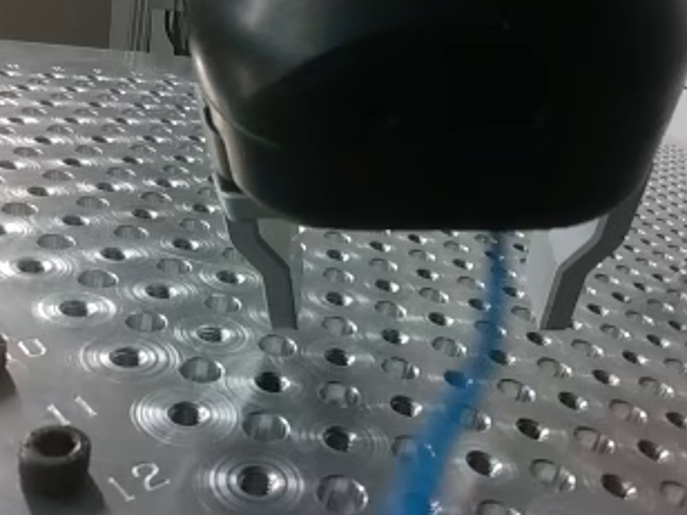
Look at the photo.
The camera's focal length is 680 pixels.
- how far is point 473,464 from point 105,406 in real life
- 6.8 cm.
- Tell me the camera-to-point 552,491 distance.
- 12.5 cm.
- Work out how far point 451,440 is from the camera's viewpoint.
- 13.3 cm.
